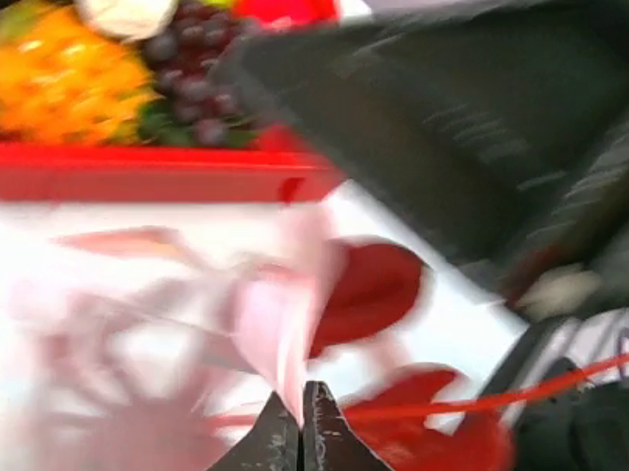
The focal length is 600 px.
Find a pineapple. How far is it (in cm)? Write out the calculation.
Pixel: (56, 84)
Edges: (54, 143), (80, 22)
Apparent size = sqrt((80 - 54)^2 + (143 - 22)^2) = 124 px
Actual size ≈ 7.3 cm
Depth = focal length * actual size / apparent size = 600 * 7.3 / 124 = 35.3 cm
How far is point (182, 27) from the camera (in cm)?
37.5
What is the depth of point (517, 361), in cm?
52.0
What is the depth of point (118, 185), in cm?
40.4
